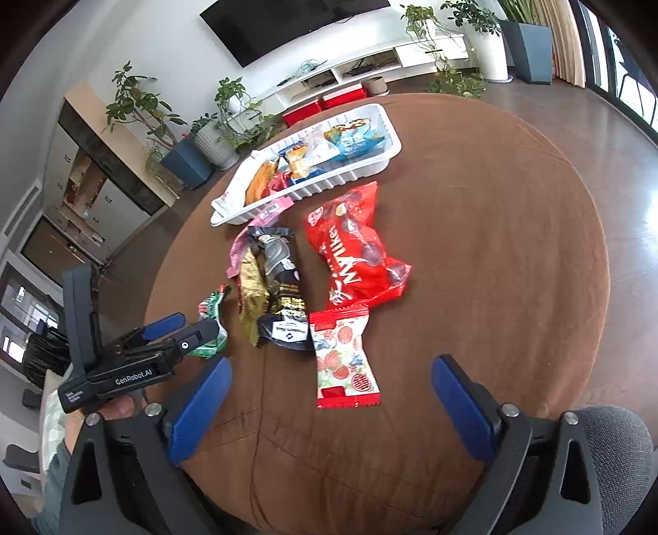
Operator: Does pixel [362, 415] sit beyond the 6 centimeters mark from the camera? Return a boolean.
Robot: True
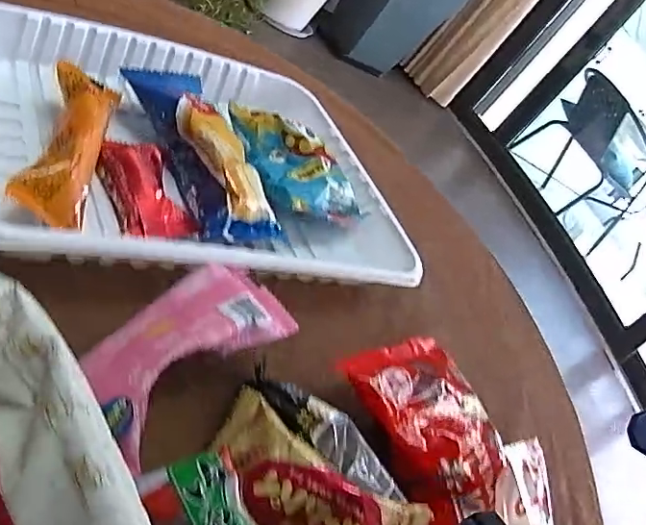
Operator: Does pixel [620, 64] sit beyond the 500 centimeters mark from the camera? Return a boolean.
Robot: False
